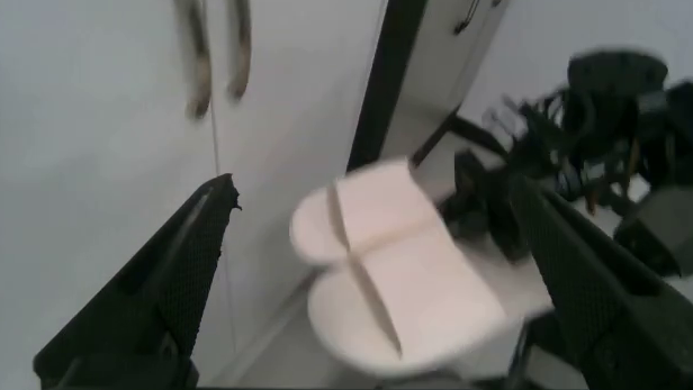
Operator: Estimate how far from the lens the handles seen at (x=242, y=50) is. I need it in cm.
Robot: I'd estimate 22.7 centimetres.
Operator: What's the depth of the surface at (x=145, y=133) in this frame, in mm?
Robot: It's about 184 millimetres away.
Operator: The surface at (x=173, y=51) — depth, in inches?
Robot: Looks like 7.2 inches.
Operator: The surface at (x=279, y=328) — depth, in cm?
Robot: About 67.7 centimetres from the camera.
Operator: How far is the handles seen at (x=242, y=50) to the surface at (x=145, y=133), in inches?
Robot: That's roughly 3.2 inches.
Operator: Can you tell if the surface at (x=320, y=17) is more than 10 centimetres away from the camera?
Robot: Yes
